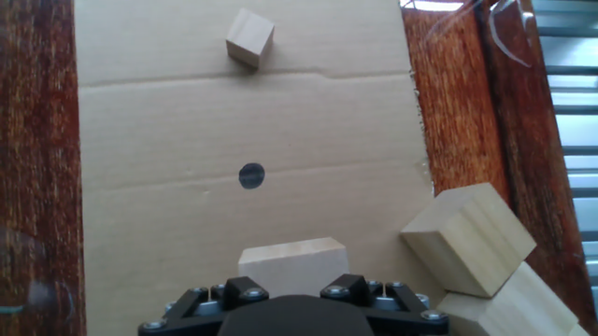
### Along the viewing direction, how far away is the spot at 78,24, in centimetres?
35.7

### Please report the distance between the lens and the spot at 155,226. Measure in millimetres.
336

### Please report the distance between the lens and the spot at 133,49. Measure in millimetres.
358

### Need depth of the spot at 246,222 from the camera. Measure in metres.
0.344

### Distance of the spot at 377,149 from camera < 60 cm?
Yes

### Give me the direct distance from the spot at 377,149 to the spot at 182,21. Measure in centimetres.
20.1

